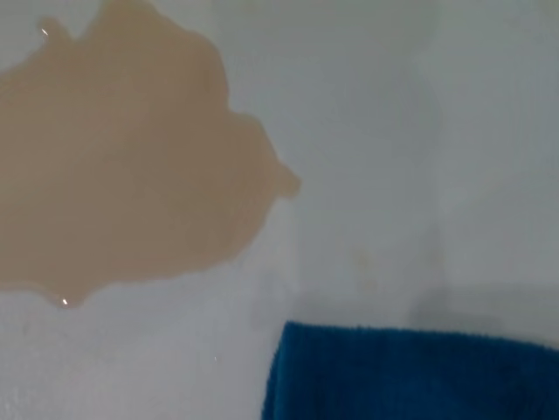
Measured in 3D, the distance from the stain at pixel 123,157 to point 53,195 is 0.032 m.
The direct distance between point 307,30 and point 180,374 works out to 0.162 m.
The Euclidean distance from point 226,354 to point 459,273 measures 0.101 m.
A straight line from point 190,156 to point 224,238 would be 0.039 m long.
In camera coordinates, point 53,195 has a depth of 0.219 m.
